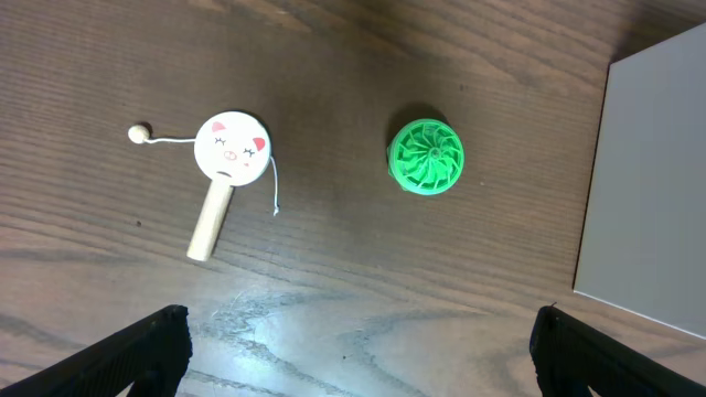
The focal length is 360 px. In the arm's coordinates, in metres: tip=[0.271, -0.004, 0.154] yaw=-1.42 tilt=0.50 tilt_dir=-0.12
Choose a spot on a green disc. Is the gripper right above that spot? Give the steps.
Green disc: pixel (425, 149)
Going straight down, the gripper lands at: (321, 250)
Offset right in the picture ≈ 0.066 m
Offset up in the picture ≈ 0.071 m
Picture right, in the arm's axes = (cos(yaw), sin(yaw)) = (cos(-1.42), sin(-1.42)) = (0.150, -0.989)
Picture up, in the arm's axes = (-sin(yaw), cos(yaw)) = (0.989, 0.150)
Move = offset right × picture right + offset up × picture up = 0.066 × (0.150, -0.989) + 0.071 × (0.989, 0.150) = (0.080, -0.055) m
Target = tip + move = (0.271, -0.004) + (0.080, -0.055) = (0.351, -0.059) m
Length of the move = √(0.080² + (-0.055)²) = 0.097 m
Lined up (within 0.02 m)? 0.097 ≥ 0.02, so no
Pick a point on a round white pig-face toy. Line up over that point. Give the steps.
Round white pig-face toy: pixel (232, 145)
Going straight down, the gripper lands at: (321, 250)
Offset right in the picture ≈ -0.061 m
Offset up in the picture ≈ 0.073 m
Picture right, in the arm's axes = (cos(yaw), sin(yaw)) = (cos(-1.42), sin(-1.42)) = (0.150, -0.989)
Picture up, in the arm's axes = (-sin(yaw), cos(yaw)) = (0.989, 0.150)
Move = offset right × picture right + offset up × picture up = -0.061 × (0.150, -0.989) + 0.073 × (0.989, 0.150) = (0.063, 0.071) m
Target = tip + move = (0.271, -0.004) + (0.063, 0.071) = (0.334, 0.067) m
Length of the move = √(0.063² + 0.071²) = 0.095 m
Lined up already (within 0.02 m)? 0.095 ≥ 0.02, so no
